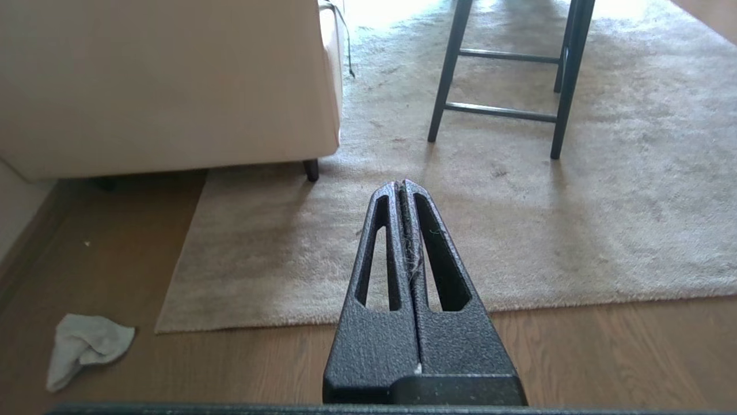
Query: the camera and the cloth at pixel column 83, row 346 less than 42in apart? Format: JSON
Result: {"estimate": true}
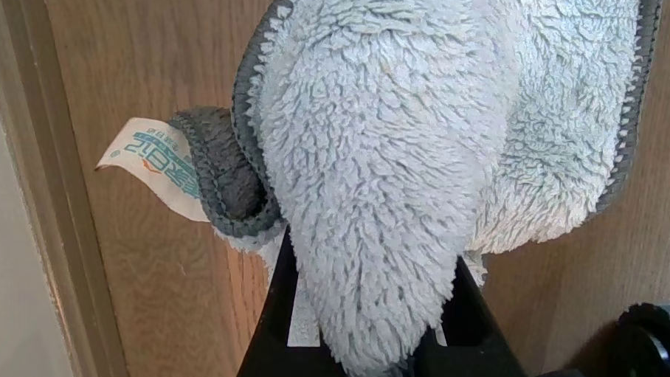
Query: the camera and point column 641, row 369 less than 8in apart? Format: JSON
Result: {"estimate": false}
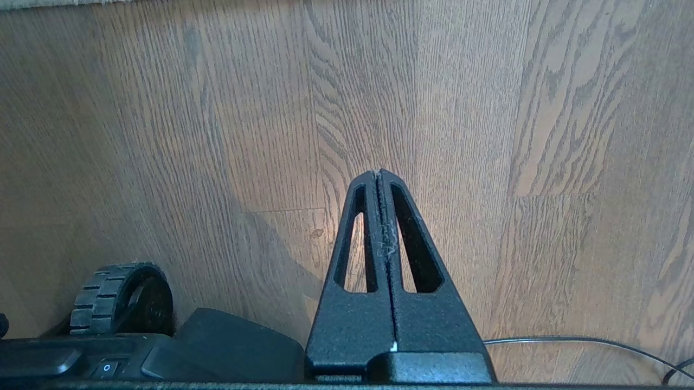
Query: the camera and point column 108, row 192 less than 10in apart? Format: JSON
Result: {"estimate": false}
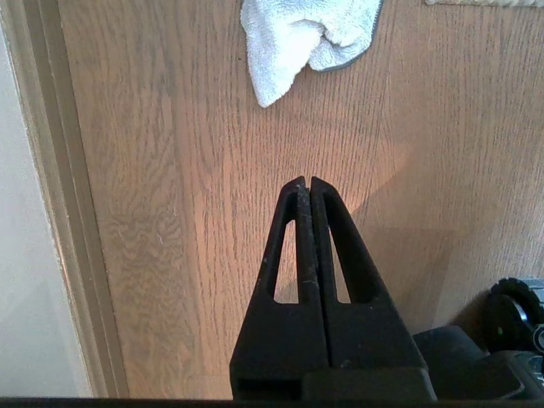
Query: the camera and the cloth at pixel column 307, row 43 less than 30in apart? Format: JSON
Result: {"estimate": true}
